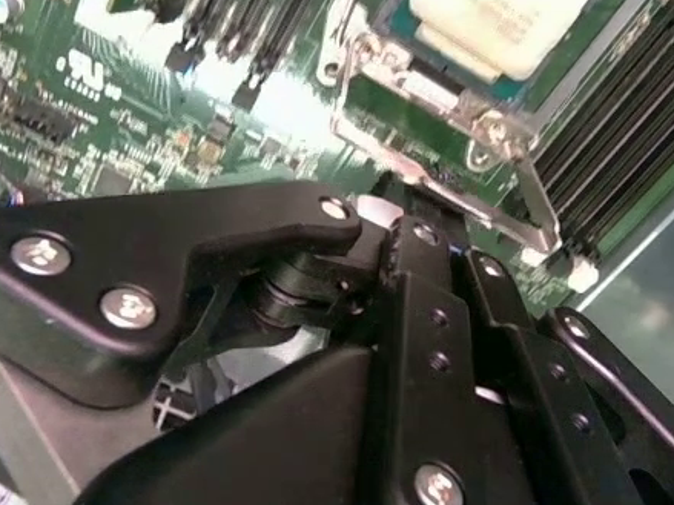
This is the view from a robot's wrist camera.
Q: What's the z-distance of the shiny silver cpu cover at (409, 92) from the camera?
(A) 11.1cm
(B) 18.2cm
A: (B) 18.2cm
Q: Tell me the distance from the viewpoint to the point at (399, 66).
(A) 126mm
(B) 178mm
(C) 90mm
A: (B) 178mm
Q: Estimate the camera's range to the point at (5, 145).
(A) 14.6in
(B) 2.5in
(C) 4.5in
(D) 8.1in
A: (D) 8.1in
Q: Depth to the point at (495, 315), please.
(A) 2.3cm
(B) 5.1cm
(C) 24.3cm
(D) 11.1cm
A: (D) 11.1cm
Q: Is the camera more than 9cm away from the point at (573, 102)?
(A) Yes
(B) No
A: (A) Yes
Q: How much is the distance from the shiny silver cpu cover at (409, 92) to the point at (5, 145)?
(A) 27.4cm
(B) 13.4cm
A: (B) 13.4cm
